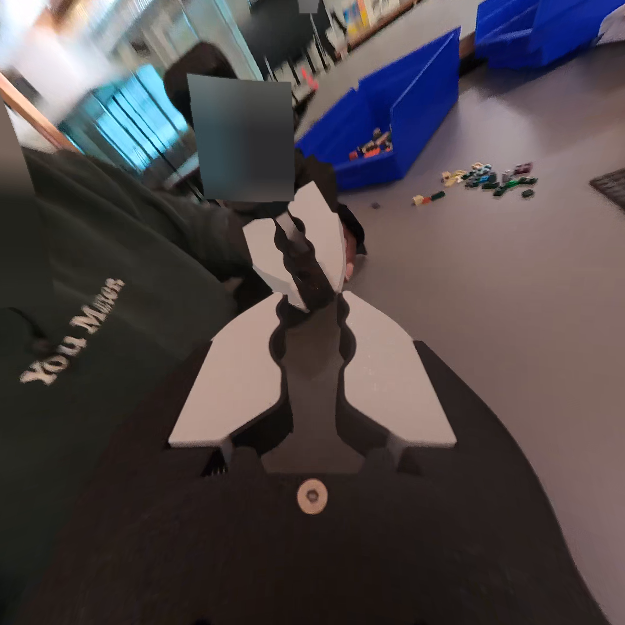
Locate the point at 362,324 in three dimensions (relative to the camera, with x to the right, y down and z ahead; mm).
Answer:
(20, 5, 103)

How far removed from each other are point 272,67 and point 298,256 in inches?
225.28

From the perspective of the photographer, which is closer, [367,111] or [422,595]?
[422,595]

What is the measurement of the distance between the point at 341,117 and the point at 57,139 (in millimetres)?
5412

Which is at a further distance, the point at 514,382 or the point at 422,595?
the point at 514,382

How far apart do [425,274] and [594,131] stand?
0.244m

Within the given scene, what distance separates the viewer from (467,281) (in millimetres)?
248

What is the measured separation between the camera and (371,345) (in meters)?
0.092

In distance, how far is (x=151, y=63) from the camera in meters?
4.721

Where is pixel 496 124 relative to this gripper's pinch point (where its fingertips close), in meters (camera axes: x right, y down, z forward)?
(0.275, -0.273, 0.248)

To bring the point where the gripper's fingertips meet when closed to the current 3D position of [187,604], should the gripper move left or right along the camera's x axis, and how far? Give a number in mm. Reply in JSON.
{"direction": "left", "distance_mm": 18}

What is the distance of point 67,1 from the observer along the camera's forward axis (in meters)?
3.746

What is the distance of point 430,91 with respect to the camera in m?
0.419

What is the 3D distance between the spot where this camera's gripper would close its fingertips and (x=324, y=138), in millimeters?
530

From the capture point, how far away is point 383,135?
1.837 feet

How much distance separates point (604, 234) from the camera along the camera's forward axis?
0.212 m

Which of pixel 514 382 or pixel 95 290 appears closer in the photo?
pixel 514 382

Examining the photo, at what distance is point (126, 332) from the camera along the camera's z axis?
0.244 metres

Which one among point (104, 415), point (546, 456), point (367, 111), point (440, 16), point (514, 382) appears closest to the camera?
point (546, 456)

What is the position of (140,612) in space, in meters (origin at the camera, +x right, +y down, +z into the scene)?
(-0.024, 0.043, 0.037)

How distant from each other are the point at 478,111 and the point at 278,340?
1.889 feet

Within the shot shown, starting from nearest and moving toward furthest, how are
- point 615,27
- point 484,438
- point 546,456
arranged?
point 484,438, point 546,456, point 615,27

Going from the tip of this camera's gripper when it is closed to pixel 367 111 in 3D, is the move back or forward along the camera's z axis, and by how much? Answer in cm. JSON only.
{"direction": "forward", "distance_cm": 46.4}

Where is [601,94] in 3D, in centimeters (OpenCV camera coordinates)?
(35.0, -26.4, 31.8)

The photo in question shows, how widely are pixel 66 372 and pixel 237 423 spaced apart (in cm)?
21.6

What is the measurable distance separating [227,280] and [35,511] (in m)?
0.376

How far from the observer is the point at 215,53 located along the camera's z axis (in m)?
0.159
